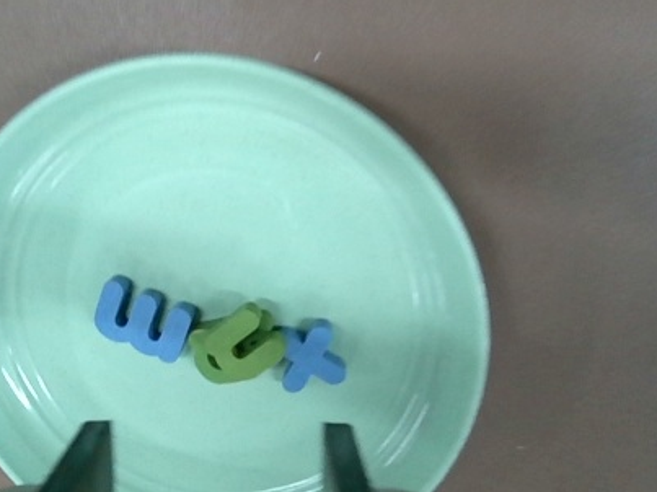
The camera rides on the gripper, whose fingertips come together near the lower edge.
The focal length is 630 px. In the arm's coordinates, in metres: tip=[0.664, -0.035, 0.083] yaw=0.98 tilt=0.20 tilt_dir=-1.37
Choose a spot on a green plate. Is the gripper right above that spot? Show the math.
Green plate: at (222, 181)
Spot straight below the gripper: (252, 366)
Gap right in the image ≈ -0.012 m
Gap up in the image ≈ 0.066 m
Image right, in the arm's axes = (cos(yaw), sin(yaw)) = (cos(0.98), sin(0.98)) = (0.557, 0.830)
Image up, in the arm's axes = (-sin(yaw), cos(yaw)) = (-0.830, 0.557)
Move = gap right * image right + gap up * image up = -0.012 * (0.557, 0.830) + 0.066 * (-0.830, 0.557) = (-0.061, 0.027) m
Goal = tip + move = (0.664, -0.035) + (-0.061, 0.027) = (0.603, -0.008) m
Length of the move = sqrt((-0.061)^2 + 0.027^2) = 0.067 m
Lined up (within 0.02 m)? 0.067 >= 0.02, so no
